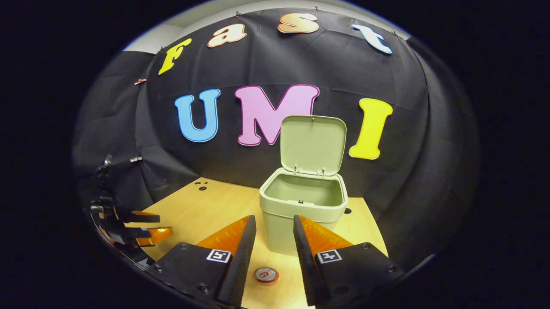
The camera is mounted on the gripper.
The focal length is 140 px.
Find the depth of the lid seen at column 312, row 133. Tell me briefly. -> Roughly 374 mm from the viewpoint.
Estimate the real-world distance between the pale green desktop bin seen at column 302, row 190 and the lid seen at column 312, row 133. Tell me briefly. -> Close to 220 mm.
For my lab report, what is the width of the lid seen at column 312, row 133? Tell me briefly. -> Probably around 187 mm.
